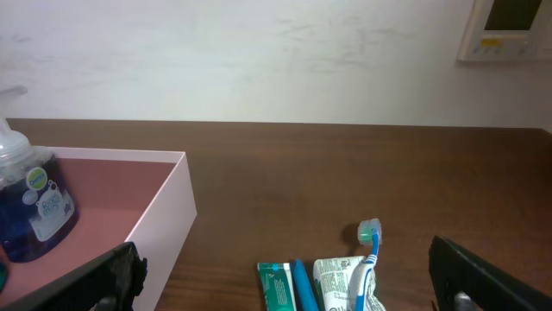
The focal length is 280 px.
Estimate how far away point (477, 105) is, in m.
0.592
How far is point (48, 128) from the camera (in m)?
0.606
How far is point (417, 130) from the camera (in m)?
0.595
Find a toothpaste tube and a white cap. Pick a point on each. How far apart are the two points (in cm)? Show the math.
Toothpaste tube: at (274, 272), depth ~ 27.6 cm
White cap: at (15, 149), depth ~ 26.6 cm
Offset across the image ~ 27.6 cm
Depth offset = 27.6 - 26.6 = 1.0 cm
Total distance = sqrt(offset across the image**2 + depth offset**2) = sqrt(27.6**2 + 1.0**2) = 27.6 cm
